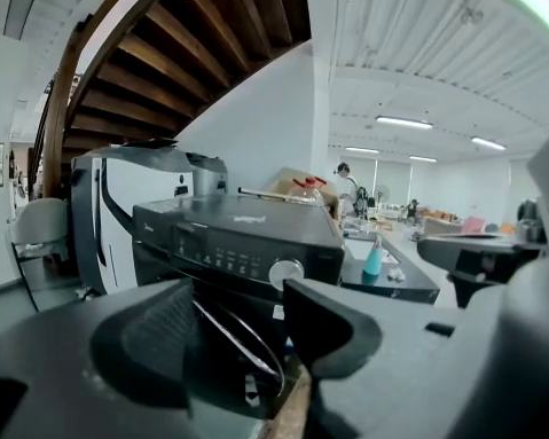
[INFO] the machine at [245, 234] distance from viewpoint: 1 ft
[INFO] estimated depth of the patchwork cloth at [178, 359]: No patchwork cloth visible
[INFO] closest to lens, the surface at [348, 240] or the surface at [138, 218]: The surface at [138, 218]
[INFO] deeper object, the surface at [342, 104] vs the surface at [362, 163]: The surface at [362, 163]
